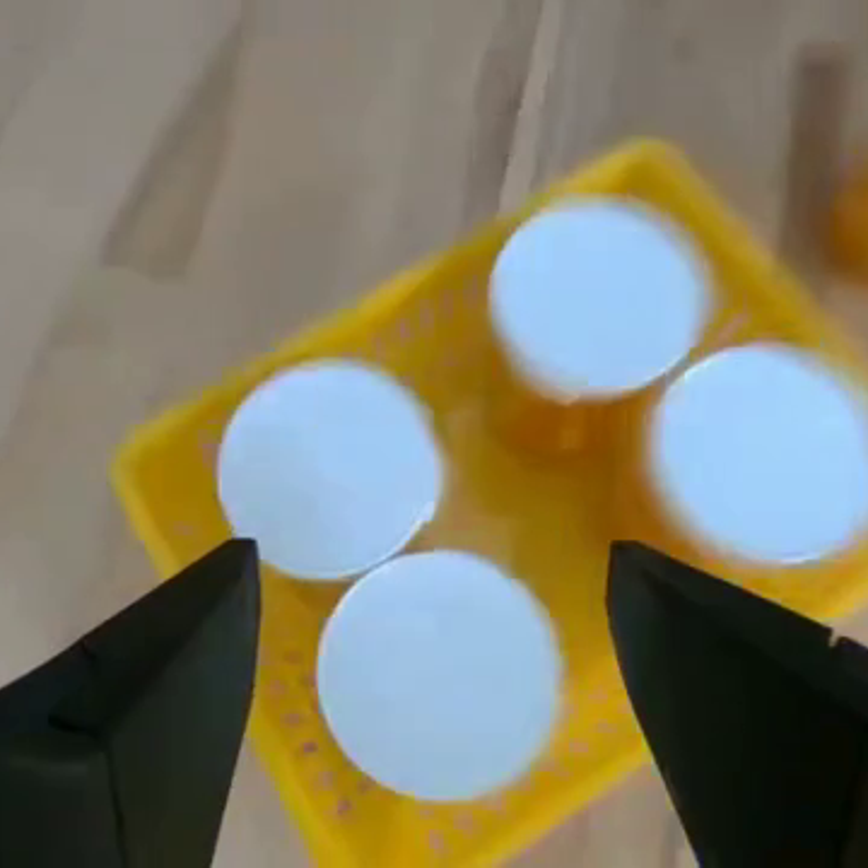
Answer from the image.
The estimated width of the white cap located at (440,649) is 4.4 centimeters.
Between the white cap located at (440,649) and the slotted yellow plastic basket, the one closer to the camera is the white cap.
